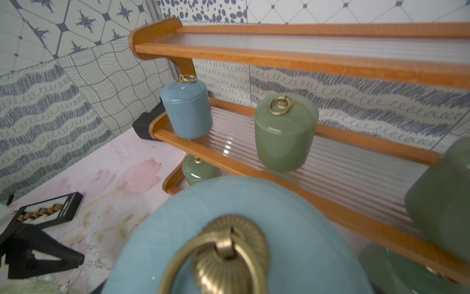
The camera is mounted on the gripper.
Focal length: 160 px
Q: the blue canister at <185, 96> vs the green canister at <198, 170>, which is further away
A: The green canister, by depth.
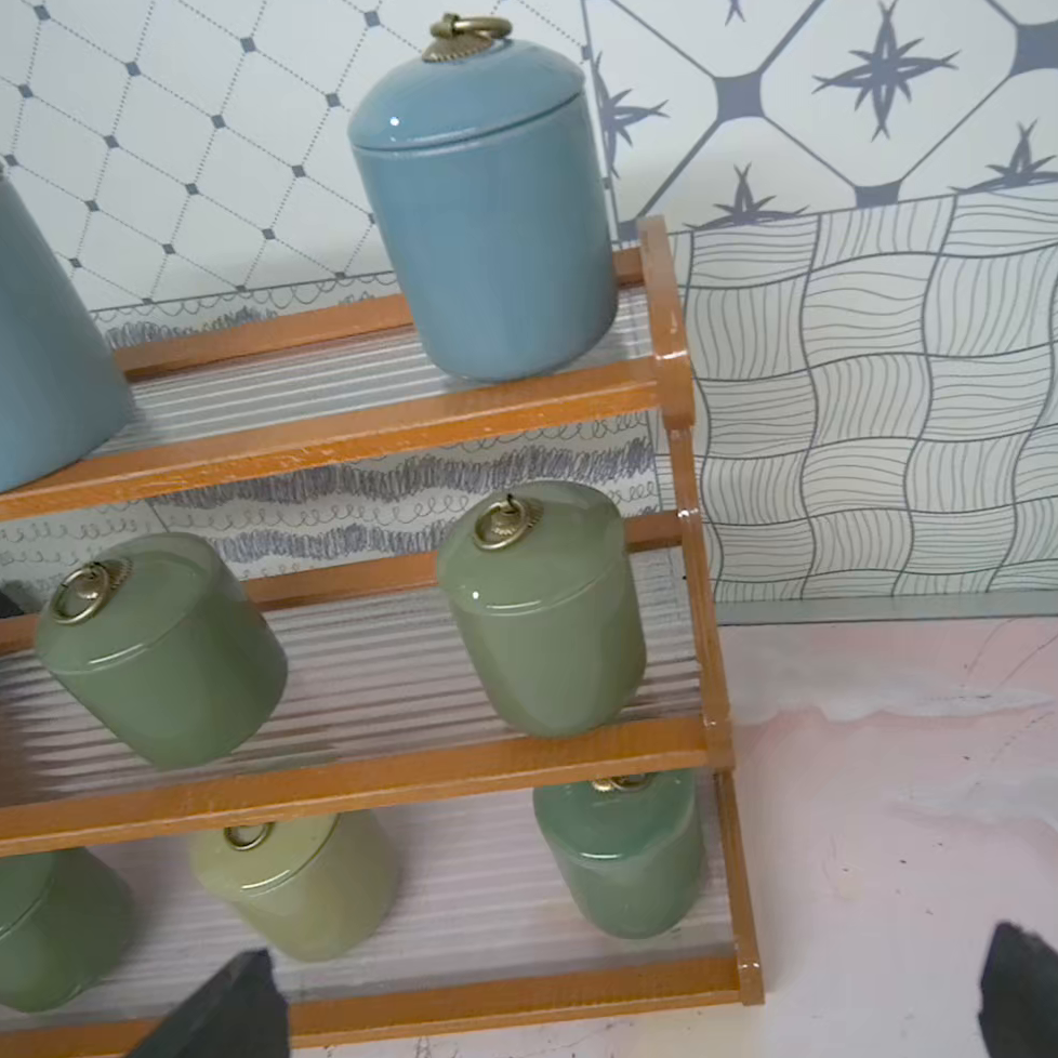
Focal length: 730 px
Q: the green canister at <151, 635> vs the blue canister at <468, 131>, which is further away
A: The green canister, by depth.
